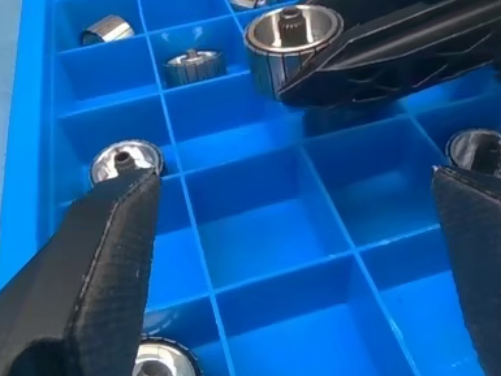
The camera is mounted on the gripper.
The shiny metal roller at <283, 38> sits 17 cm from the camera.
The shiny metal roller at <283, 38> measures 4 cm across.
